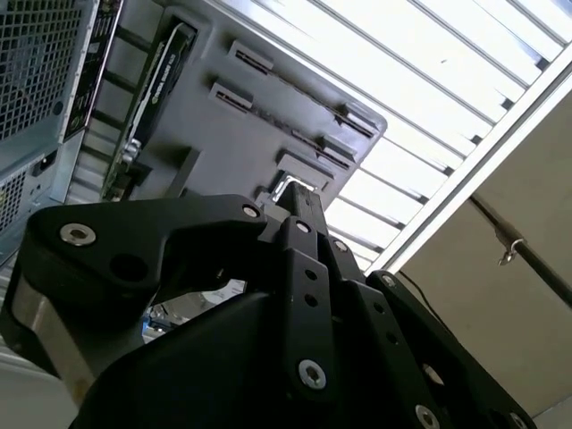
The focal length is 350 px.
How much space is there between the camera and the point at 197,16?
0.280 metres

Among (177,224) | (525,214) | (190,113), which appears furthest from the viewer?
(525,214)

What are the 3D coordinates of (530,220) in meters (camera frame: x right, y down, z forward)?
(0.943, 0.025, 1.345)

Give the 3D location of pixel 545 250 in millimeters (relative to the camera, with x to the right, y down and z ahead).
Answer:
(1066, 151, 1431)

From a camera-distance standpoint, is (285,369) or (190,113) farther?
(190,113)

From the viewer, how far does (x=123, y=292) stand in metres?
0.063

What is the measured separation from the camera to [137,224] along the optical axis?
80mm

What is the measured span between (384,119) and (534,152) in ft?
3.804

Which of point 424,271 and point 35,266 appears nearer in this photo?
point 35,266

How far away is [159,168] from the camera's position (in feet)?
1.151

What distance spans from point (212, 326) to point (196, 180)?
11.90 inches

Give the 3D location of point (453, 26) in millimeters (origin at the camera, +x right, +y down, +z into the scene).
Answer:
(142, -158, 295)

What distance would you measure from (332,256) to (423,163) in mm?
283

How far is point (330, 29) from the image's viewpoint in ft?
0.961

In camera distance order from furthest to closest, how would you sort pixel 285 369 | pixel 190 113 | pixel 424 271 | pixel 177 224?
pixel 424 271 > pixel 190 113 > pixel 177 224 > pixel 285 369

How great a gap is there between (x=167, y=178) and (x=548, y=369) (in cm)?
233.3

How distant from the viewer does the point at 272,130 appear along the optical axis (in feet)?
1.088

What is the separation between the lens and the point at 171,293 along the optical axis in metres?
0.096

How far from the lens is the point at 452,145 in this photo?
0.352m

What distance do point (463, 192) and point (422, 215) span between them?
4.9 cm

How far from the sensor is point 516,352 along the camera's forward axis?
1.800m

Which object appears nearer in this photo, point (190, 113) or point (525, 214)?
point (190, 113)

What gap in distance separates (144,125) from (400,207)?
27.3 cm
